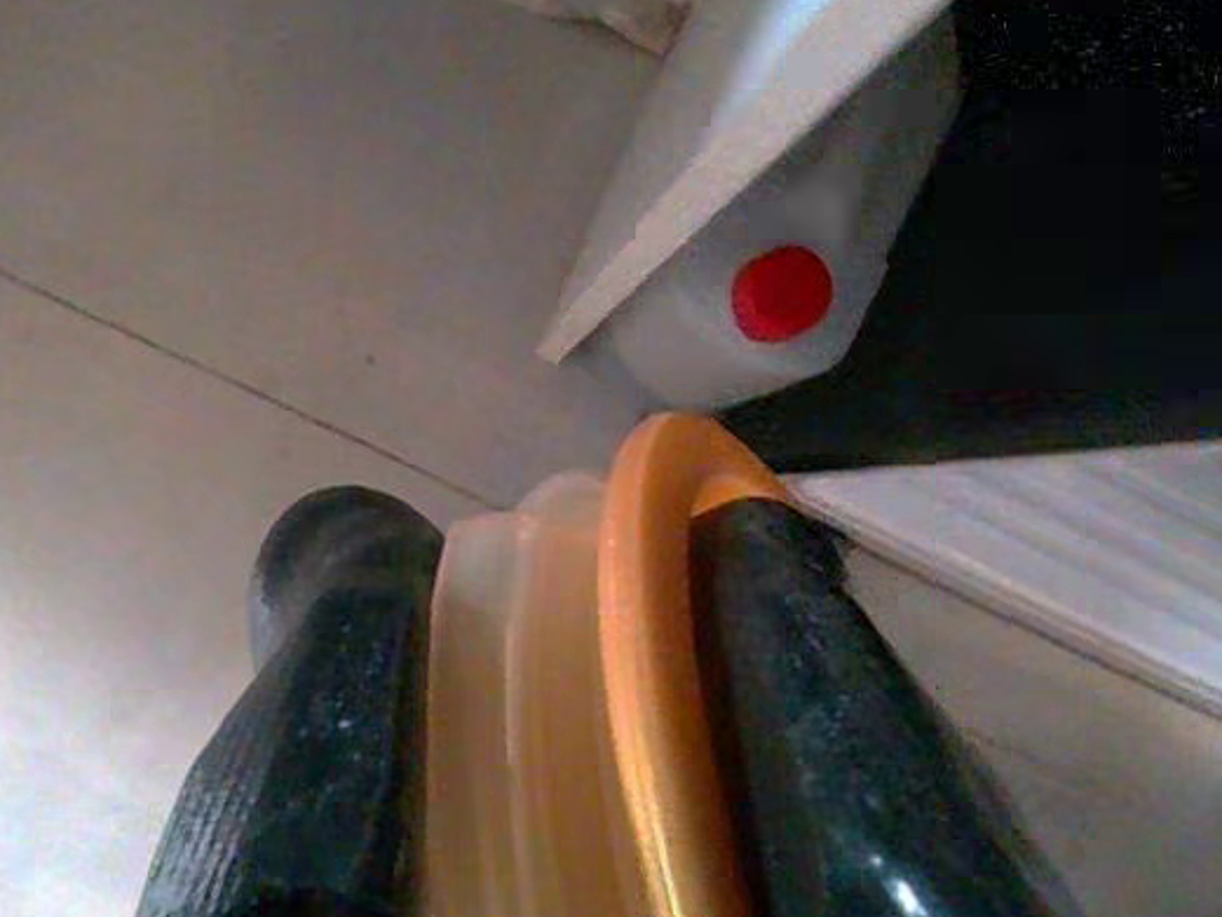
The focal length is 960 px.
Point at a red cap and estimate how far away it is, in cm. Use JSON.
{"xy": [782, 291], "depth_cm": 44.3}
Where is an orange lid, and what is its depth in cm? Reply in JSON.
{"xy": [639, 711], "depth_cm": 6.9}
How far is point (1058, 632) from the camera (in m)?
0.705
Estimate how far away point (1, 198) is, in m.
0.635
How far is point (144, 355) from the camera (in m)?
0.644
